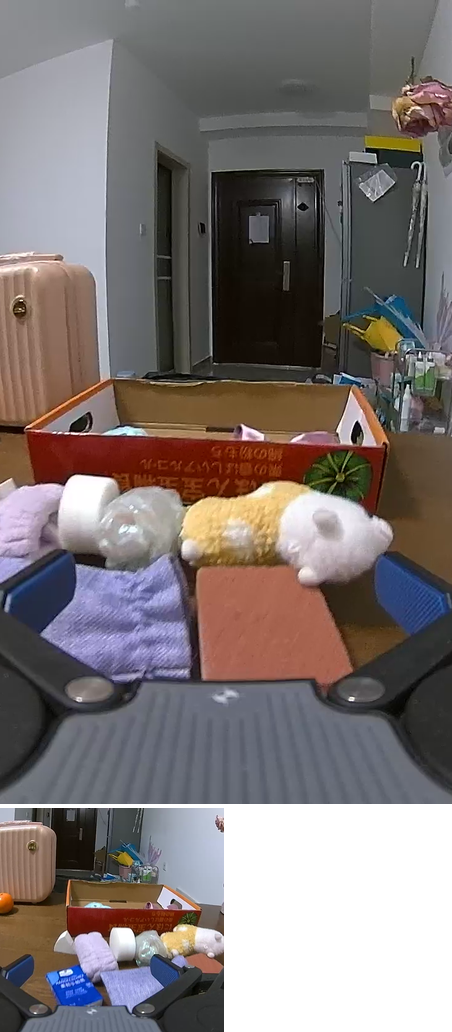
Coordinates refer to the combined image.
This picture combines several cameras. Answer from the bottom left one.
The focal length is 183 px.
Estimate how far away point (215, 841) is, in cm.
94.3
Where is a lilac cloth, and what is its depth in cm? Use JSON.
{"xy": [130, 983], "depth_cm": 22.3}
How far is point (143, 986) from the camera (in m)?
0.22
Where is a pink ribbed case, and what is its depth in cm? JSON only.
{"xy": [8, 863], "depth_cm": 48.0}
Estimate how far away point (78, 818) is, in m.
4.34
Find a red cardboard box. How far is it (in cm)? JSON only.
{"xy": [133, 918], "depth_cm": 38.2}
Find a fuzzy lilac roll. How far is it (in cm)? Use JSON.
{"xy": [95, 956], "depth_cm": 26.1}
